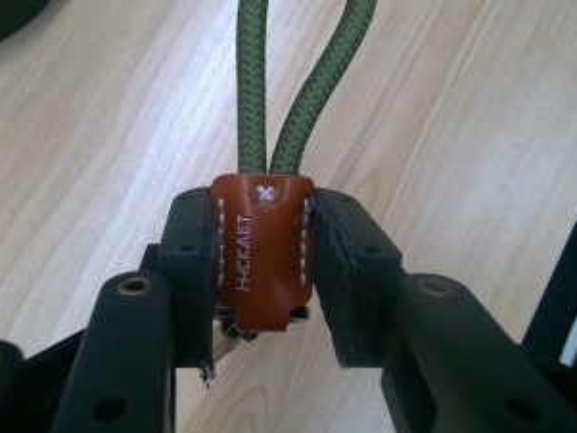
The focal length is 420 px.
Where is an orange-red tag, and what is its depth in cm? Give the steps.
Location: (261, 205)
Opposite edges: (262, 175), (262, 330)
Size in pixels = 330 - 175 = 155 px
Real size: about 3.5 cm
Distance from the camera = focal length * real size / size in pixels = 420 * 3.5 / 155 = 9.5 cm
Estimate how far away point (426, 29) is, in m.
0.215
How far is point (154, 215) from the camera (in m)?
0.203
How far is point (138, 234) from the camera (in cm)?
20.2
